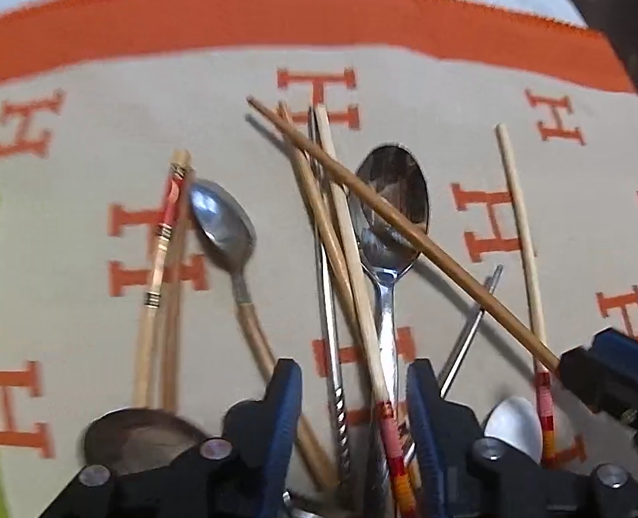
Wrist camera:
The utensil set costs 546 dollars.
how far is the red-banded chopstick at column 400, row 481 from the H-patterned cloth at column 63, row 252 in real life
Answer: About 7.1 inches.
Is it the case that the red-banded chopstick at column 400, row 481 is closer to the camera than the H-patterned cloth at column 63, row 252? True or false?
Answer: True.
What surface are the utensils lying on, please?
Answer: A pale cloth with orange H shapes
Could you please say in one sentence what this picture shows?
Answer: Several spoons and chopsticks lie loosely together on a printed cloth, with dark gripper parts visible at the bottom of the view.
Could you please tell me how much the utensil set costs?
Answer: 546 dollars
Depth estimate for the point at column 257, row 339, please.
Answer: About 6.8 inches.
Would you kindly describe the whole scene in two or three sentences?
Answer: A mix of wooden and metal chopsticks lies among several spoons, with one brown stick crossing diagonally over others. They rest on a pale cloth with orange H shapes and an orange border. Black and blue gripper parts reach in from the bottom and right edges.
